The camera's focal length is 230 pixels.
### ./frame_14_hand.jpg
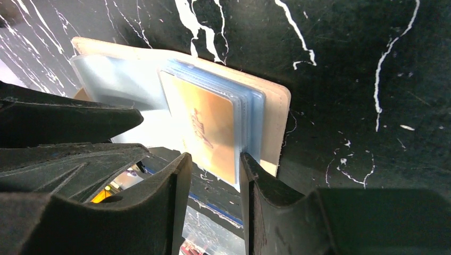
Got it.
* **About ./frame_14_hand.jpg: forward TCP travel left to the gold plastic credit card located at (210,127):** 0.5 inches
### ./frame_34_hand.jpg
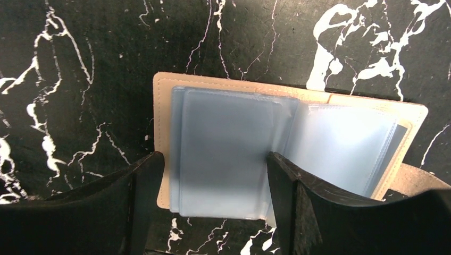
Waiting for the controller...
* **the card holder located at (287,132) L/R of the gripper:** Right
